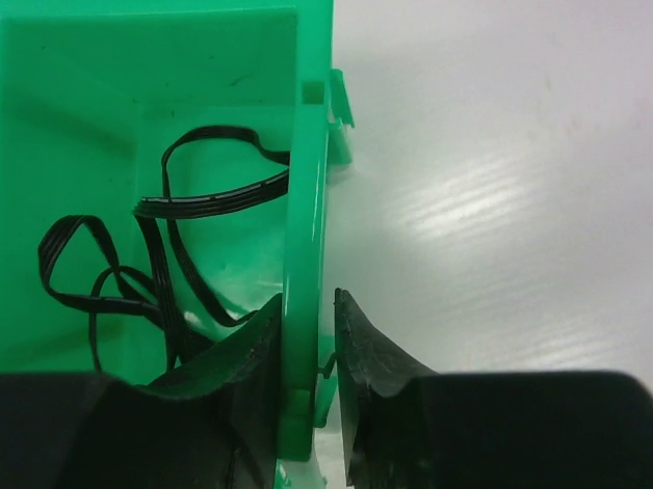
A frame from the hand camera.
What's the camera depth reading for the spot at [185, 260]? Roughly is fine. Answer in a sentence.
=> In this image, the depth of the spot at [185, 260] is roughly 194 millimetres.
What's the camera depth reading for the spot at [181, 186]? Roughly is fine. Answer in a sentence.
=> In this image, the depth of the spot at [181, 186] is roughly 200 millimetres.
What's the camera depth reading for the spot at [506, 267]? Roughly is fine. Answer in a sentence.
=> In this image, the depth of the spot at [506, 267] is roughly 189 millimetres.
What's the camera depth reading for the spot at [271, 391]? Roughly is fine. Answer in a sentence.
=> In this image, the depth of the spot at [271, 391] is roughly 111 millimetres.
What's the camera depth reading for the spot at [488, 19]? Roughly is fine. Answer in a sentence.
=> In this image, the depth of the spot at [488, 19] is roughly 192 millimetres.
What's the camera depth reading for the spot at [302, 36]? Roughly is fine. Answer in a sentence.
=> In this image, the depth of the spot at [302, 36] is roughly 121 millimetres.
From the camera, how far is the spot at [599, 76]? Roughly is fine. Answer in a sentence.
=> The spot at [599, 76] is at a depth of 186 millimetres.
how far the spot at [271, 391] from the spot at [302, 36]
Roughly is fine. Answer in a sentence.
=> The Euclidean distance from the spot at [271, 391] to the spot at [302, 36] measures 102 millimetres.
